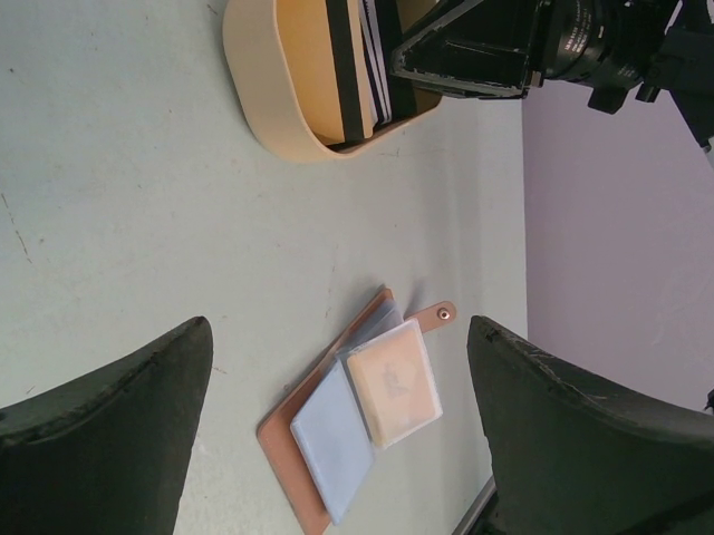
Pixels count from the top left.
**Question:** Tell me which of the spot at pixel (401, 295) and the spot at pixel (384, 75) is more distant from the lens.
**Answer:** spot at pixel (401, 295)

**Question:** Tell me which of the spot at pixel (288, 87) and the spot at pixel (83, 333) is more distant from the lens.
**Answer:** spot at pixel (288, 87)

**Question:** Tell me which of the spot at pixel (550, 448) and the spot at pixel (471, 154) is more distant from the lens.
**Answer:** spot at pixel (471, 154)

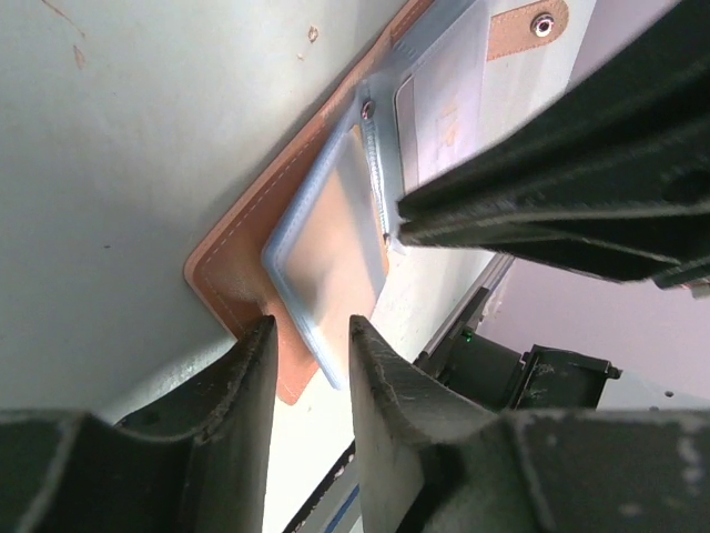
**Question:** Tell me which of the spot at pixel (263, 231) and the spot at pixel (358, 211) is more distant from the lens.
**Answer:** spot at pixel (358, 211)

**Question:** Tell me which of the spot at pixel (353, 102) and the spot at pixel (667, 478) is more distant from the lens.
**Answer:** spot at pixel (353, 102)

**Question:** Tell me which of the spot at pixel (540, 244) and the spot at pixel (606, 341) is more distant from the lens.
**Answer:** spot at pixel (606, 341)

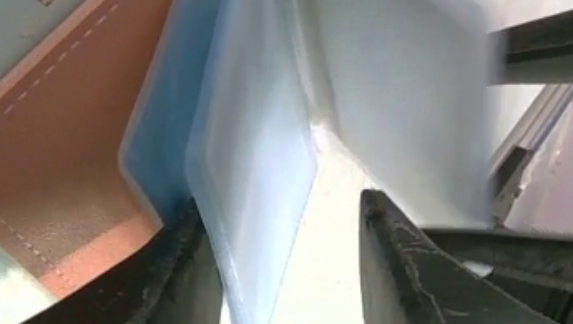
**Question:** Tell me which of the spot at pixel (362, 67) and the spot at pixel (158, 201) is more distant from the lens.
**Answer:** spot at pixel (362, 67)

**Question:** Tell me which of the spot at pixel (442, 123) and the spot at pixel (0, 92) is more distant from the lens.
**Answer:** spot at pixel (442, 123)

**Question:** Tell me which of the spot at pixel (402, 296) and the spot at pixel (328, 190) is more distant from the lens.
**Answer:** spot at pixel (328, 190)

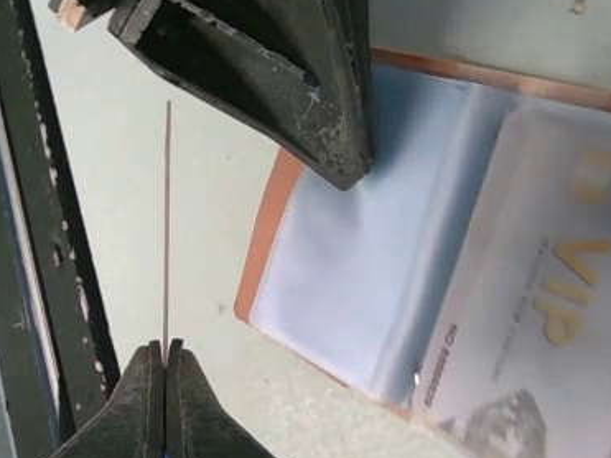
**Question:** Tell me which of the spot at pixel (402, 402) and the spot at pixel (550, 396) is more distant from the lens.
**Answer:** spot at pixel (402, 402)

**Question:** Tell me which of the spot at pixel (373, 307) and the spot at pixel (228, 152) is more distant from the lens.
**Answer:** spot at pixel (228, 152)

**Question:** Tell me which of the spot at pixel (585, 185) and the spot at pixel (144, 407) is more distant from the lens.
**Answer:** spot at pixel (585, 185)

